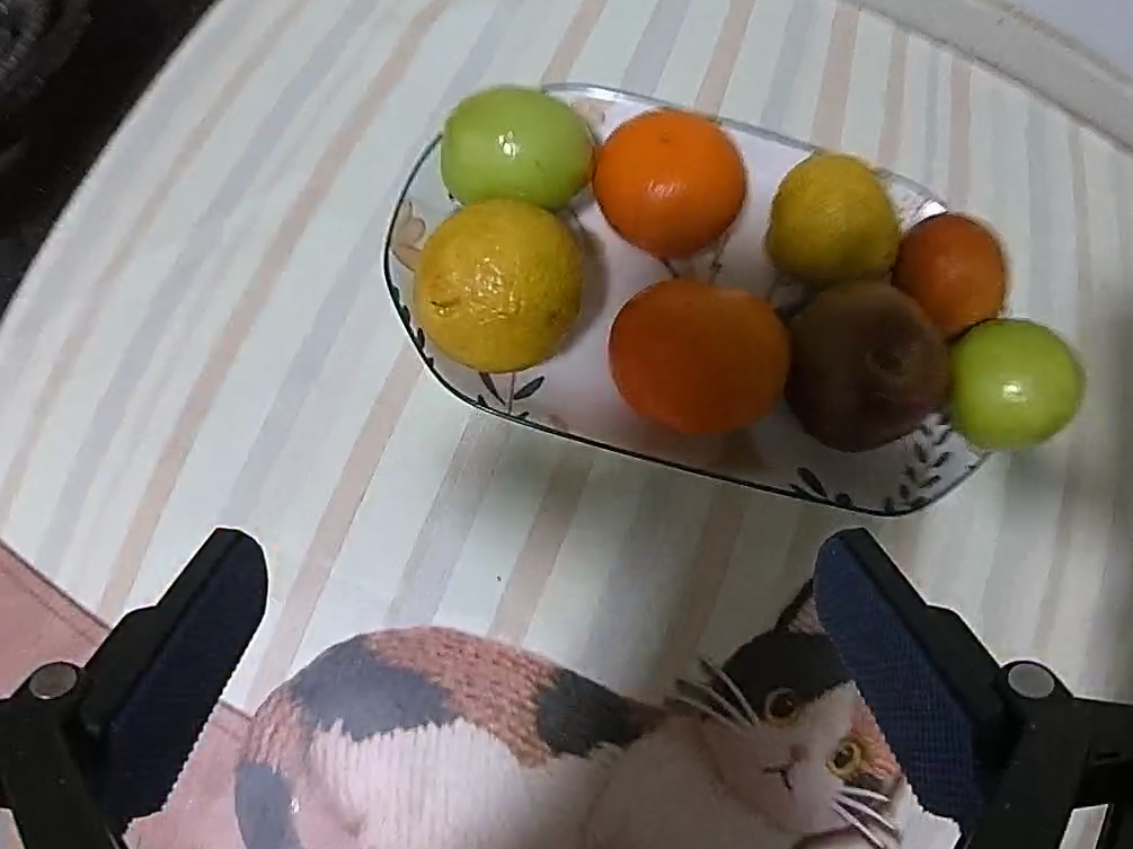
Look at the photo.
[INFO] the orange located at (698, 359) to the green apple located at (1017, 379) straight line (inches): 5
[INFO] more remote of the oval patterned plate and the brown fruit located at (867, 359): oval patterned plate
